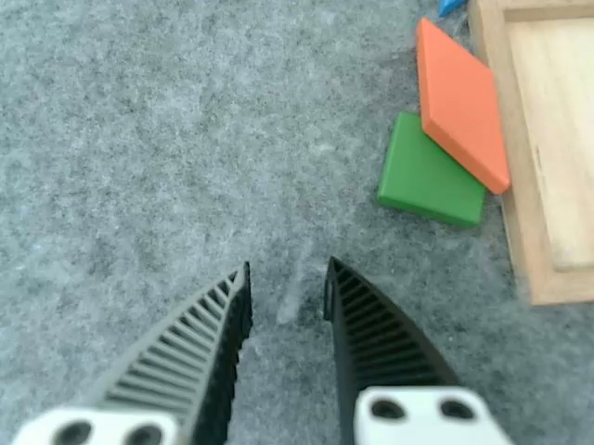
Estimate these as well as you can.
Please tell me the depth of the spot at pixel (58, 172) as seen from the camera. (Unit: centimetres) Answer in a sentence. The estimated depth of the spot at pixel (58, 172) from the camera is 15.8 cm.
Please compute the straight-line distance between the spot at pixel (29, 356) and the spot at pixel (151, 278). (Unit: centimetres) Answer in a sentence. The spot at pixel (151, 278) lies at a distance from the spot at pixel (29, 356) of about 4.8 cm.
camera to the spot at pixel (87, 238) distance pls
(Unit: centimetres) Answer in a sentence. The camera is separated from the spot at pixel (87, 238) by 15.3 cm.
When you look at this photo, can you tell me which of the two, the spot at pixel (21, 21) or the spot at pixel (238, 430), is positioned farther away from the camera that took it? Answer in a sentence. Looking at the spot at pixel (21, 21) and the spot at pixel (238, 430), the one further back is the spot at pixel (21, 21).
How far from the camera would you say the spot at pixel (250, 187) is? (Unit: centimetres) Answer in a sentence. Relative to the camera, the spot at pixel (250, 187) sits at a depth of 15.7 cm.
